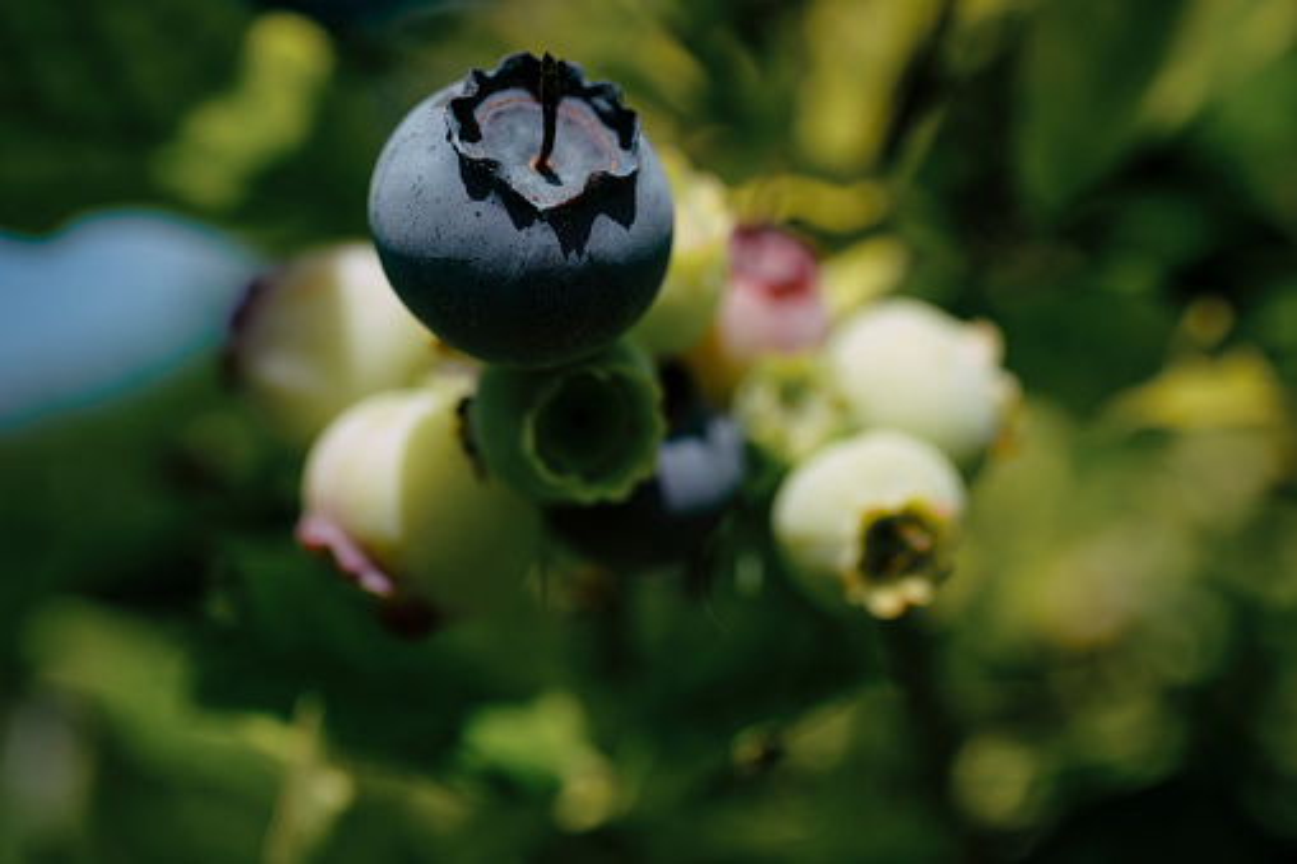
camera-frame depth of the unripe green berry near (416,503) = 11 centimeters.
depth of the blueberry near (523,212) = 9 centimeters.
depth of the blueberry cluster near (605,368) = 10 centimeters.
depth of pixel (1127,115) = 14 centimeters.
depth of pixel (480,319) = 10 centimeters.
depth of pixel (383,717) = 13 centimeters.
